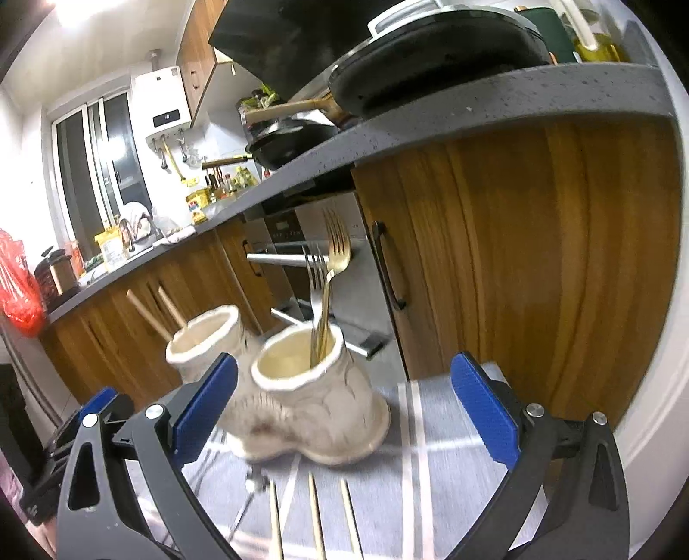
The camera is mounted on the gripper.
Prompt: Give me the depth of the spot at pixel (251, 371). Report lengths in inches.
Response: 7.7 inches

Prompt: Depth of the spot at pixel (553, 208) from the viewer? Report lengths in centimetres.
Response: 18.7 centimetres

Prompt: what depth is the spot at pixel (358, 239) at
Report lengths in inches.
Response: 17.3 inches

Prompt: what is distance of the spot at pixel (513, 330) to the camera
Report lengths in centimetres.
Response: 28.3 centimetres

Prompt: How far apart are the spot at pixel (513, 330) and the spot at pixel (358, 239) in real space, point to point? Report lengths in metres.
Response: 0.281 metres

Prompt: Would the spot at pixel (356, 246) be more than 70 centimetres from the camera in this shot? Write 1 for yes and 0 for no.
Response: 0

